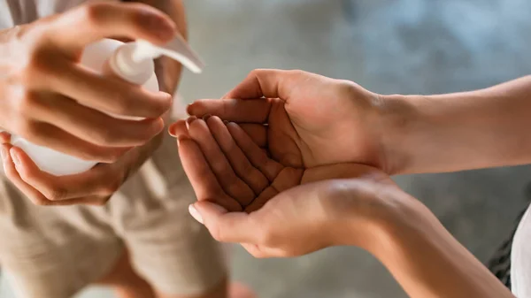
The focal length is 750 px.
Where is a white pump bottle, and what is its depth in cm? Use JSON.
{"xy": [124, 68], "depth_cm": 54.3}
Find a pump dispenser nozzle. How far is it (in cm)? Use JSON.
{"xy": [144, 56], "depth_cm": 53.9}
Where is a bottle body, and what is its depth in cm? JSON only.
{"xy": [57, 157], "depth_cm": 61.4}
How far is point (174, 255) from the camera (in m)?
0.839
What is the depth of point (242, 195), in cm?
74.5
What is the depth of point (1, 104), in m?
0.565
